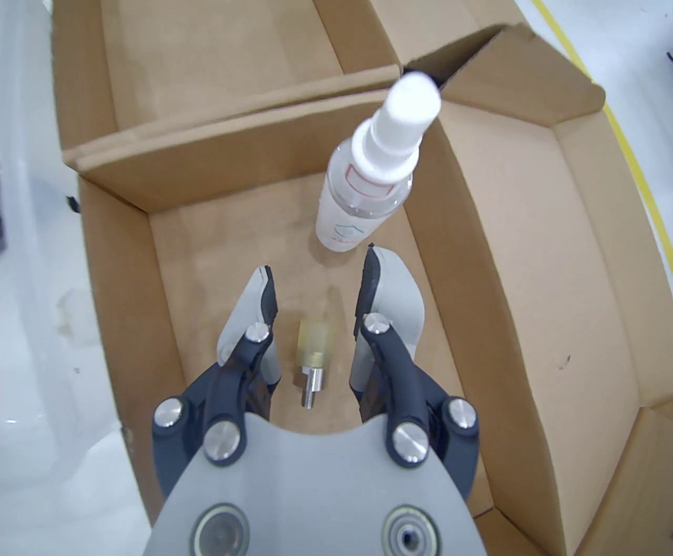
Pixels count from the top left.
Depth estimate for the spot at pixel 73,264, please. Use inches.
I'd say 7.5 in.
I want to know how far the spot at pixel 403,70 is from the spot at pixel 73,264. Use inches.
It's about 11.2 in.
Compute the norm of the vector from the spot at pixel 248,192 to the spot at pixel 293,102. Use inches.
Somewhere around 3.2 in.
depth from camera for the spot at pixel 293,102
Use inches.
5.9 in.
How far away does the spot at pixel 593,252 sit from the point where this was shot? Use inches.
Looks like 9.1 in.
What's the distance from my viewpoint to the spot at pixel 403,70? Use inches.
Its depth is about 6.2 in.
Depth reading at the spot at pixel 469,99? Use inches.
The camera is 6.6 in from the spot at pixel 469,99.
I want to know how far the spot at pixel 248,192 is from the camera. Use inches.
It's roughly 8.1 in from the lens.
